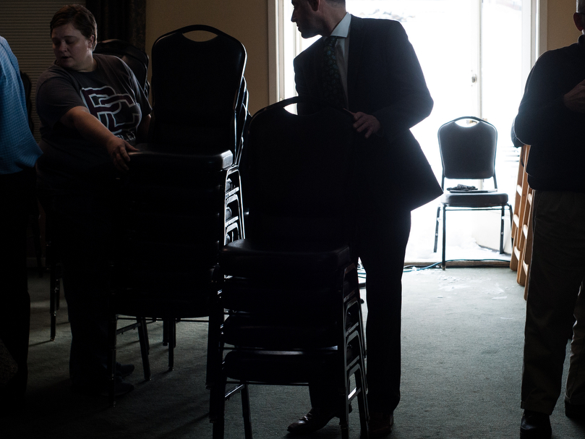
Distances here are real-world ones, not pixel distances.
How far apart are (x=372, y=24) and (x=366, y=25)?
0.07 ft

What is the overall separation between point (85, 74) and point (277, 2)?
277 centimetres

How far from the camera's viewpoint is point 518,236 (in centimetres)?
571

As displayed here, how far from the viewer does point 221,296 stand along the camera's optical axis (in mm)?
2573

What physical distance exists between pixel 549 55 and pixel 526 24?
10.9 ft

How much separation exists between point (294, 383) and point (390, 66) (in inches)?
42.8

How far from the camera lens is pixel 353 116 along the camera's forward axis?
8.51 feet

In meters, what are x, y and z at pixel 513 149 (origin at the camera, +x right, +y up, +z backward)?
(1.73, 0.55, -6.52)

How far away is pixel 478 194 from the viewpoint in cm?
582

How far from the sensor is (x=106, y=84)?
11.1ft

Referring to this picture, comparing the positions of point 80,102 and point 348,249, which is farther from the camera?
point 80,102

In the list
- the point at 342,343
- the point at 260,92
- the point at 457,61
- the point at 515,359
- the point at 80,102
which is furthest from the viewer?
the point at 457,61

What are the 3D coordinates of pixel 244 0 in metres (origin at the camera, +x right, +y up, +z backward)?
(-0.33, 1.52, -5.85)

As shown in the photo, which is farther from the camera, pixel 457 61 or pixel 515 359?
pixel 457 61

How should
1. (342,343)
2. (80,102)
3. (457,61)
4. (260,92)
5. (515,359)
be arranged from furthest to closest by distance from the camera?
(457,61) → (260,92) → (515,359) → (80,102) → (342,343)

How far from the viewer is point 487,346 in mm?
4048

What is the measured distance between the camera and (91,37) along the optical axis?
3.33 metres

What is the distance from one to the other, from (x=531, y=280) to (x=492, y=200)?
3.01 metres

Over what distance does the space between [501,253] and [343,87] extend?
12.4 feet

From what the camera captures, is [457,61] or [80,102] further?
[457,61]

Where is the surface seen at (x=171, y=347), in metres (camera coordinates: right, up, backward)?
(-0.54, -0.58, -3.83)

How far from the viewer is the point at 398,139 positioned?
2.75m

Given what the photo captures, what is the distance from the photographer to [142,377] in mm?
3696
